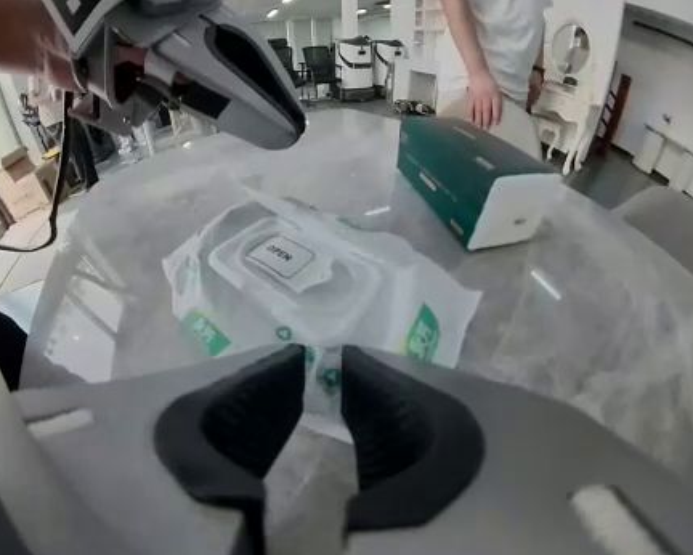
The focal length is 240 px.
more distant of pixel column 443, row 252 / pixel column 425, row 77: pixel column 425, row 77
pixel column 321, row 76 camera distance (inches): 127.3
pixel column 530, row 347 depth from viewpoint (inches): 6.8
